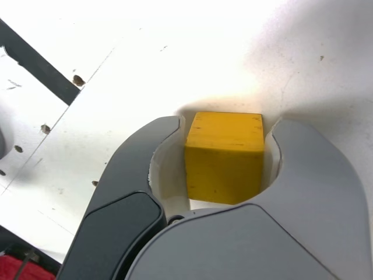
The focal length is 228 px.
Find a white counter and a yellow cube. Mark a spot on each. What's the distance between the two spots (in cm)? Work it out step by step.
White counter: at (192, 53), depth ~ 12.8 cm
Yellow cube: at (224, 158), depth ~ 11.3 cm
Offset in the image plane ~ 6.0 cm
Depth offset = 12.8 - 11.3 = 1.5 cm
Distance = sqrt(offset in the image plane**2 + depth offset**2) = sqrt(6.0**2 + 1.5**2) = 6.2 cm
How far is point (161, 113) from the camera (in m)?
0.155
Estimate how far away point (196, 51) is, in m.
0.127
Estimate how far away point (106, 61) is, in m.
0.143
